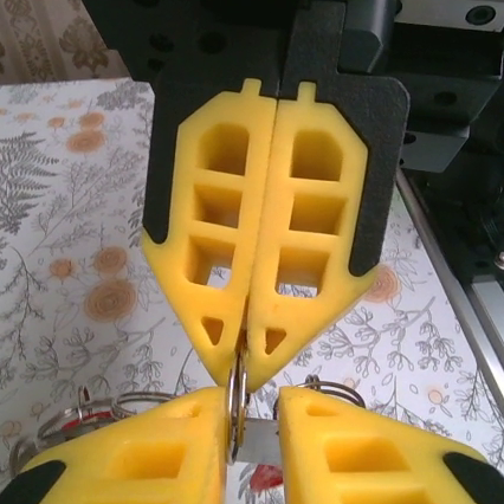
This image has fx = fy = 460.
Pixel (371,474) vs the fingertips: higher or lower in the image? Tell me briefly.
Pixel (371,474) is lower in the image.
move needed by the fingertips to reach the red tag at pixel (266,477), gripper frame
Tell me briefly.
I'd say 1.0 cm to the right, 16.5 cm down and 10.7 cm forward.
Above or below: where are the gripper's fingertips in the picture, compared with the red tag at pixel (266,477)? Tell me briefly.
The gripper's fingertips appear above the red tag at pixel (266,477) in the picture.
